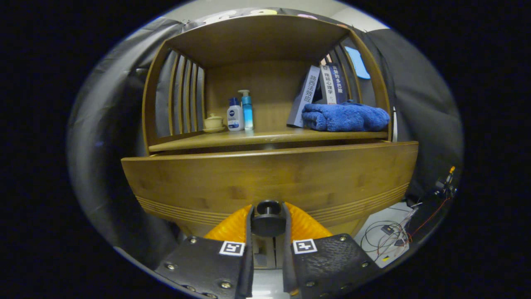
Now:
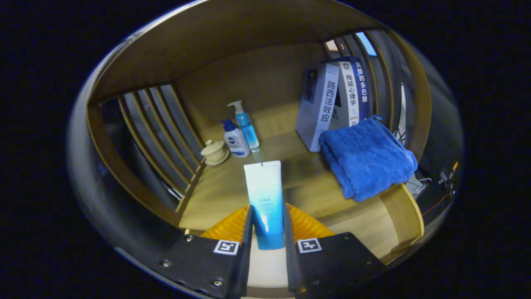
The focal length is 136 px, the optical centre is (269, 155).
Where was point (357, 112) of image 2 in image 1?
[334, 99]
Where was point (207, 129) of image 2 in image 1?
[215, 108]
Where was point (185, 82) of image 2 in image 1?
[214, 72]
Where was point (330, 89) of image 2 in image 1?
[311, 80]
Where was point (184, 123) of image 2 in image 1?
[200, 98]
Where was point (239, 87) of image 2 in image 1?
[251, 84]
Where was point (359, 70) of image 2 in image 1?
[335, 71]
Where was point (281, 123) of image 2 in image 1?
[275, 117]
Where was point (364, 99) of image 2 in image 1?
[339, 91]
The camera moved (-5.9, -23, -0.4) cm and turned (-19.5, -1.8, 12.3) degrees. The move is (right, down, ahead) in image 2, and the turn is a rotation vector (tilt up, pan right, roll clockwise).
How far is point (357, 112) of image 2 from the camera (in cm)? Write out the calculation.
Match in image 1: (334, 99)
Lens distortion: too large to triangulate
Estimated depth: about 26.6 cm
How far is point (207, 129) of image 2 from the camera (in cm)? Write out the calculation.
Match in image 1: (215, 108)
Lens distortion: too large to triangulate
Estimated depth: about 44.4 cm
